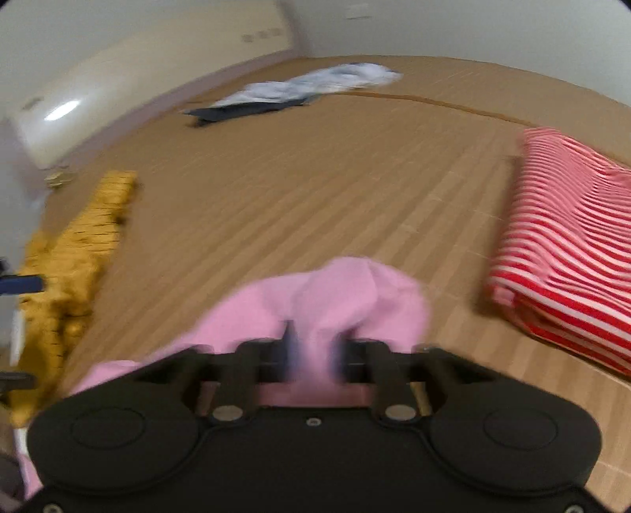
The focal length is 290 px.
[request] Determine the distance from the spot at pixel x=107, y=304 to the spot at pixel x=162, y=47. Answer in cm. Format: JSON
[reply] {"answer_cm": 153.8}
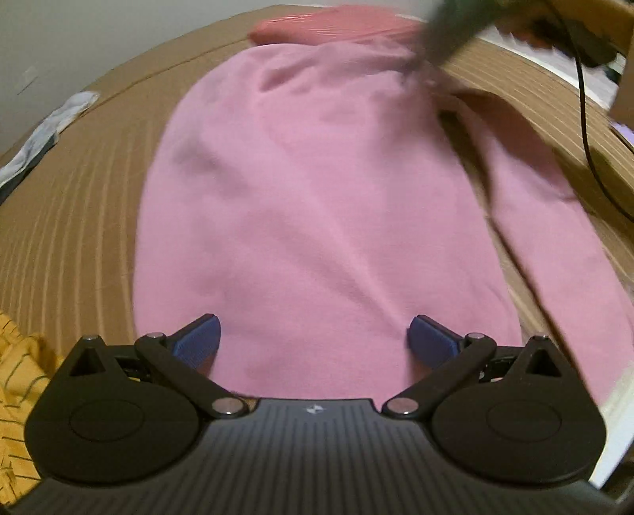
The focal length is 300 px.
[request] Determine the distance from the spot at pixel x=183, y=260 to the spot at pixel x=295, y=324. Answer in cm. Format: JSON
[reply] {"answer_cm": 8.6}
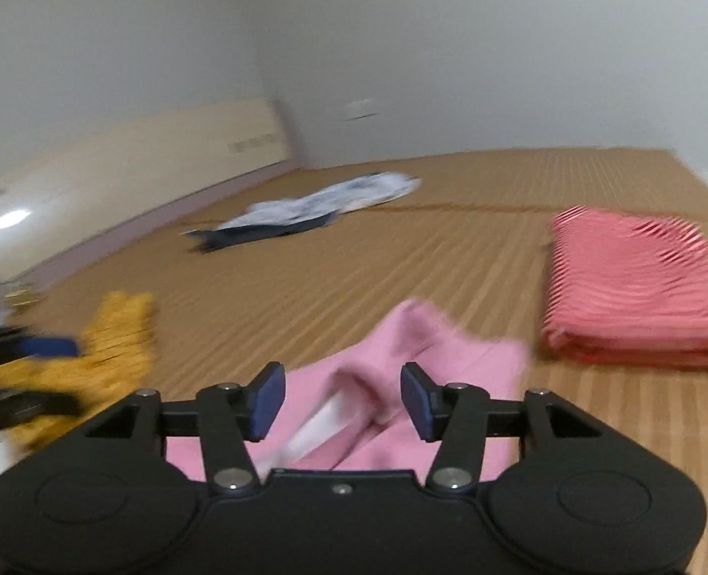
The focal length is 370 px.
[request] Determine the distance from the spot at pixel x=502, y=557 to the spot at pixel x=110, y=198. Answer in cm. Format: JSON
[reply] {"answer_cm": 171.3}
